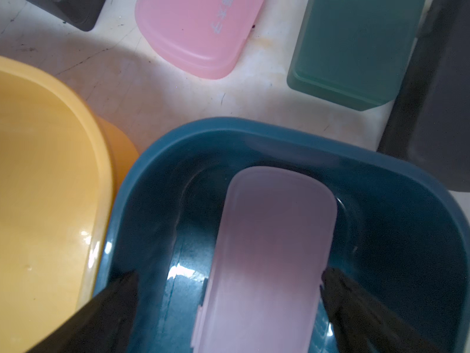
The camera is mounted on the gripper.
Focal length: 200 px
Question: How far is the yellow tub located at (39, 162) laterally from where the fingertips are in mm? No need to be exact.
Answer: 148 millimeters to the left

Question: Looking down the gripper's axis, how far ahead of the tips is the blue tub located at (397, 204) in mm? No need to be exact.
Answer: 33 millimeters

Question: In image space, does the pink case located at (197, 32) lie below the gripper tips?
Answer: no

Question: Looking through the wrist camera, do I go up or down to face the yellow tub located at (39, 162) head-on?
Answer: up

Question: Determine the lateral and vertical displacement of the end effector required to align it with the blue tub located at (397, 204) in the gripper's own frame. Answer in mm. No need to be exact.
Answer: 92 millimeters to the right, 23 millimeters up

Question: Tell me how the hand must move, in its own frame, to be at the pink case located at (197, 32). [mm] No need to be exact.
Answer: 26 millimeters to the left, 109 millimeters up, 103 millimeters forward

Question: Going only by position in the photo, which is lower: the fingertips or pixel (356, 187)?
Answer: the fingertips

